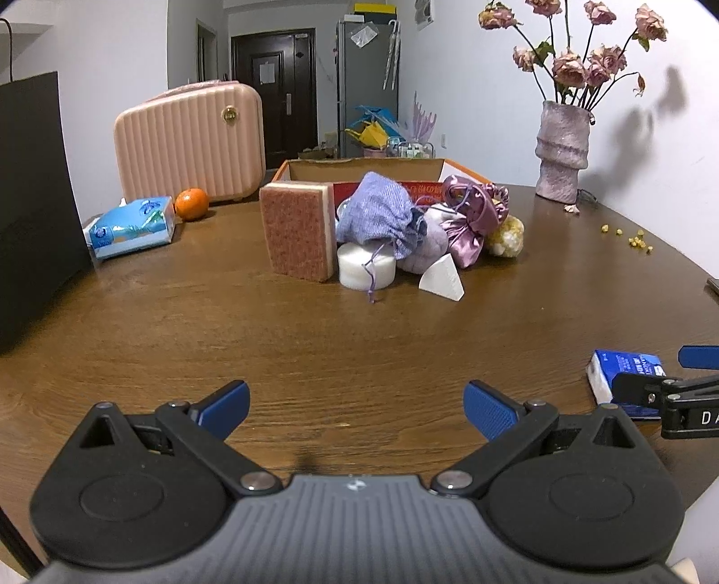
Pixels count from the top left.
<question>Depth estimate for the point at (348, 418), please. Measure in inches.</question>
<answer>8.2 inches</answer>
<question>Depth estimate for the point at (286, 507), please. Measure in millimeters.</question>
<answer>51 millimeters</answer>
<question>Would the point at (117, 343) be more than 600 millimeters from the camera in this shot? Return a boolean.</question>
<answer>false</answer>
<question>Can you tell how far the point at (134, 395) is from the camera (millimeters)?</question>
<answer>212 millimeters</answer>
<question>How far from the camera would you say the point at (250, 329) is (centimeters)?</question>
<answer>28.4 centimeters</answer>
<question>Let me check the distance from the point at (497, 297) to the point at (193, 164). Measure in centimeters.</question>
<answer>57.1 centimeters</answer>
